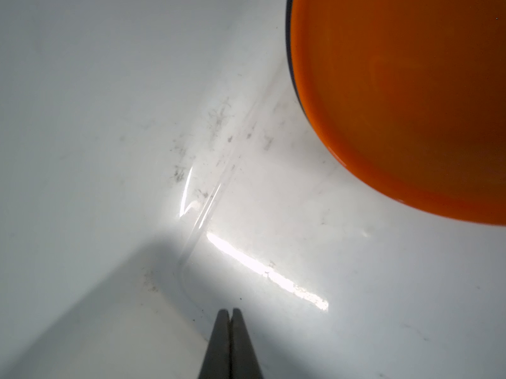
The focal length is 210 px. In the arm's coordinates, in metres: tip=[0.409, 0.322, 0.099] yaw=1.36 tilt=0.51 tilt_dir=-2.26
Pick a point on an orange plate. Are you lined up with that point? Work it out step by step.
Orange plate: pixel (450, 125)
Spot straight below the gripper: (268, 247)
Gap right in the picture ≈ 0.079 m
Gap up in the picture ≈ 0.078 m
Picture right, in the arm's axes = (cos(yaw), sin(yaw)) = (cos(1.36), sin(1.36)) = (0.209, 0.978)
Picture up, in the arm's axes = (-sin(yaw), cos(yaw)) = (-0.978, 0.209)
Move = gap right * picture right + gap up * picture up = 0.079 * (0.209, 0.978) + 0.078 * (-0.978, 0.209) = (-0.060, 0.094) m
New position = tip + move = (0.409, 0.322) + (-0.060, 0.094) = (0.349, 0.416) m
Distance to move = sqrt((-0.060)^2 + 0.094^2) = 0.112 m
Lined up (within 0.02 m)? 0.112 >= 0.02, so no
